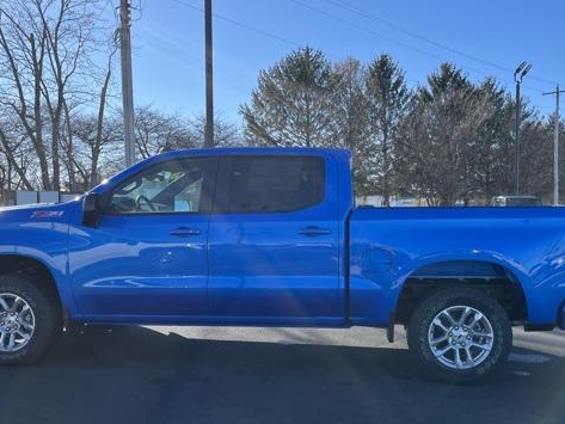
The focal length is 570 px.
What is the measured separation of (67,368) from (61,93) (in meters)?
21.8

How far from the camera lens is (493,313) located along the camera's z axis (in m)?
4.76

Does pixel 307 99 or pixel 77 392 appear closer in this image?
pixel 77 392

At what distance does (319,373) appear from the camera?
5188 mm

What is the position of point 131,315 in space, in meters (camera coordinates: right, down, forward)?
(-1.38, 0.95, 5.20)

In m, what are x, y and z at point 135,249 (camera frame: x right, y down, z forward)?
(-1.30, 0.33, 5.07)

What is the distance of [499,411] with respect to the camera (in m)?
4.21

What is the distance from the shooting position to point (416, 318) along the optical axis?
4887 mm

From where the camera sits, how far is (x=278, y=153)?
5210mm

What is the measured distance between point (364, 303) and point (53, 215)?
2918mm

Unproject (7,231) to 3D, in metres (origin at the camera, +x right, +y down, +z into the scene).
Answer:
(-2.49, 0.18, 5.21)

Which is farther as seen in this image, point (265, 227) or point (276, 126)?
point (276, 126)

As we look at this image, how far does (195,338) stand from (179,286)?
1.73 metres

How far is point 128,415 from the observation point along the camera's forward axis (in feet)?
13.7

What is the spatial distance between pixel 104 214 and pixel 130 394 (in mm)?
1609

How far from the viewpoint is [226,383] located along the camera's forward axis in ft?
16.0

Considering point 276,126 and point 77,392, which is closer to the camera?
point 77,392

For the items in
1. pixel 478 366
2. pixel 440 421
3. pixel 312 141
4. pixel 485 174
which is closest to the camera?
pixel 440 421

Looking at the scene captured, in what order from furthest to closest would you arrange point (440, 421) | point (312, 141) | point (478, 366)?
point (312, 141)
point (478, 366)
point (440, 421)

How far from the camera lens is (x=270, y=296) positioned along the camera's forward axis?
16.2ft

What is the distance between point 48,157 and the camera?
27.1 m

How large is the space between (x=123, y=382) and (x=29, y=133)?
21.6m

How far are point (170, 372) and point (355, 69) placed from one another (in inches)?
1337
